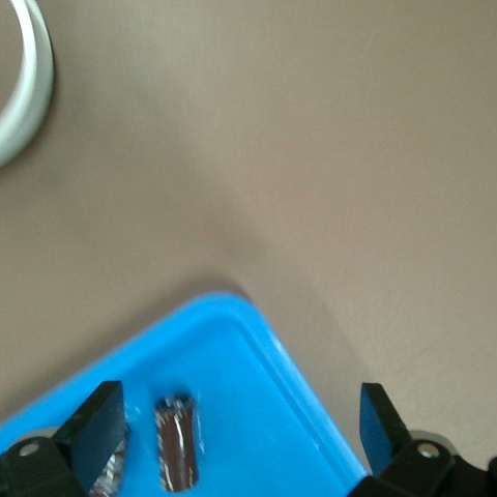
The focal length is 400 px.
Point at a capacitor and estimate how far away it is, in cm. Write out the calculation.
Location: (178, 454)
Opposite edges: (159, 444), (194, 441)
Apparent span = sqrt((194 - 159)^2 + (444 - 441)^2) = 35 px
Actual span: about 2.4 cm
Distance = focal length * actual span / apparent span = 400 * 2.4 / 35 = 27.4 cm
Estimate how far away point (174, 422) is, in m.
0.272
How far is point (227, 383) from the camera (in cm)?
30.1
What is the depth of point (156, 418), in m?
0.274
